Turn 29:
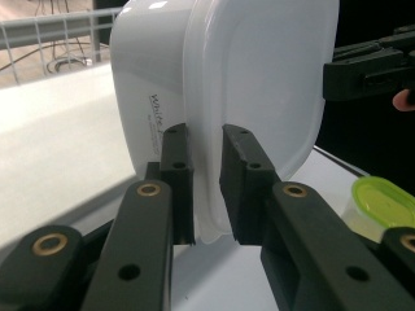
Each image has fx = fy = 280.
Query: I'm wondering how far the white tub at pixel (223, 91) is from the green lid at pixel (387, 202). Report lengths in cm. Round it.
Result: They're about 43 cm apart.
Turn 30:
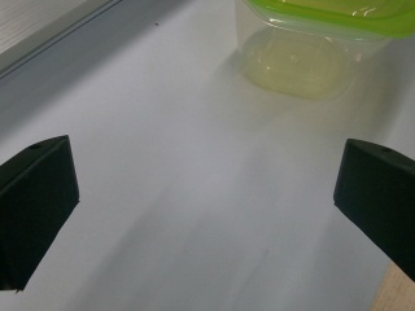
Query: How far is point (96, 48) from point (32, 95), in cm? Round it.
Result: I'd say 5 cm.
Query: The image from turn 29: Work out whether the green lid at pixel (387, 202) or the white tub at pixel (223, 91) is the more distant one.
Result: Probably the green lid.
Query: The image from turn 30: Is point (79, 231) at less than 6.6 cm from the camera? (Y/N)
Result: N.
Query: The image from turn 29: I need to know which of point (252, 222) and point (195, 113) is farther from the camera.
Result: That's point (195, 113).
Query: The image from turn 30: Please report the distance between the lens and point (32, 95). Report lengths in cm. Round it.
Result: Roughly 17 cm.
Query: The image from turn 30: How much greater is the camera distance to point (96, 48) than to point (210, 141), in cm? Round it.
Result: The gap is 4 cm.
